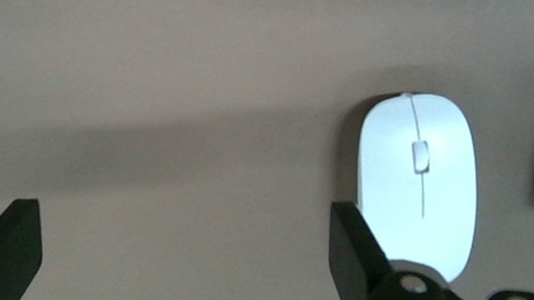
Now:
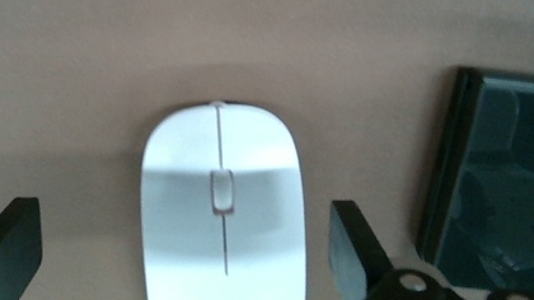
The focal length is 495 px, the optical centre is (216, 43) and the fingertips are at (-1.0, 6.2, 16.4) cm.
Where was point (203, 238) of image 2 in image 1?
[407, 191]
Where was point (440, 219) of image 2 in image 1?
out of view
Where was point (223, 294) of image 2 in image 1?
[421, 230]
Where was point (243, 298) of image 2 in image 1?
[433, 234]
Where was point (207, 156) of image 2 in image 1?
[408, 132]
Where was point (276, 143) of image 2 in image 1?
[455, 121]
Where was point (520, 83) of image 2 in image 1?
out of view
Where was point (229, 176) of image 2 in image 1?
[425, 146]
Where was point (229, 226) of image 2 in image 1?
[426, 182]
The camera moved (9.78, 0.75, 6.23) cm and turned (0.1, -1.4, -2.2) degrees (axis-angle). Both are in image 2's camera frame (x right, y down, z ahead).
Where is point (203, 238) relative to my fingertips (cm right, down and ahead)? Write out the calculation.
Match in image 1: (407, 191)
Lens distortion: small
Corrected for the turn = (407, 191) rotated by (-0.1, 1.4, 2.2) degrees = (415, 201)
Shift in x = 415 − 203 = 212 px
Pixels from centre = 415 − 216 = 199 px
Depth = (focal length × move right − pixels from centre × move ahead) ÷ shift = (495 × 9.78 − 199 × 6.23) ÷ 212 = (4841.1 − 1239.77) ÷ 212 = 3601.33 ÷ 212 = 17.0 cm
Right of the camera = (x − centre x) × depth ÷ focal length = (203 − 216) × 17.0 ÷ 495 = -0.4 cm
Down from the camera = (y − centre y) × depth ÷ focal length = (238 − 43) × 17.0 ÷ 495 = 6.7 cm
Offset = (right, down, depth) − fingertips = (-0.4, 6.7, 17.0) − (-1.0, 6.2, 16.4) = (0.6, 0.5, 0.6) cm
Is that point where the fingertips would close? maybe
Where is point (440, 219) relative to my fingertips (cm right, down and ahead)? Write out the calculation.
Match in image 1: out of view, so can't triangulate
Depth ≈ 18.1 cm
Right of the camera = (x − centre x) × depth ÷ focal length = (440 − 216) × 18.1 ÷ 495 = 8.2 cm
Down from the camera = (y − centre y) × depth ÷ focal length = (219 − 43) × 18.1 ÷ 495 = 6.4 cm
Offset = (right, down, depth) − fingertips = (8.2, 6.4, 18.1) − (-1.0, 6.2, 16.4) = (9.2, 0.2, 1.7) cm
Is that point where the fingertips would close? no
